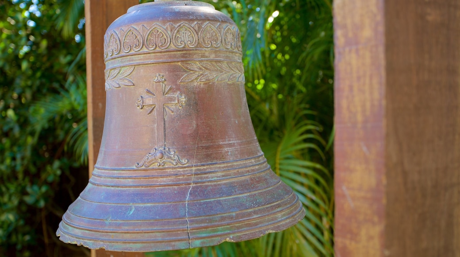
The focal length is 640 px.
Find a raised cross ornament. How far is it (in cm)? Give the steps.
Location: (160, 110)
Endpoints: (160, 74), (160, 166)
Apparent span = 166 - 74 = 92 px
Real span ≈ 13.8 cm
Depth = focal length · real span / apparent span = 640 · 13.8 / 92 = 96.0 cm
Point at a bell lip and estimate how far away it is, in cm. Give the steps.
Location: (184, 244)
Endpoints: (61, 240), (304, 216)
Apparent span = √((304 - 61)² + (240 - 216)²) = 244 px
Real span ≈ 33.7 cm
Depth = focal length · real span / apparent span = 640 · 33.7 / 244 = 88.4 cm
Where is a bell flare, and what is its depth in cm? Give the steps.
Location: (180, 208)
Endpoints: (62, 221), (297, 199)
Apparent span = √((297 - 62)² + (221 - 199)²) = 236 px
Real span ≈ 33.7 cm
Depth = focal length · real span / apparent span = 640 · 33.7 / 236 = 91.4 cm
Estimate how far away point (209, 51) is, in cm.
97.9
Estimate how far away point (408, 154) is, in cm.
62.0
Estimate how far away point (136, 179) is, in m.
0.937
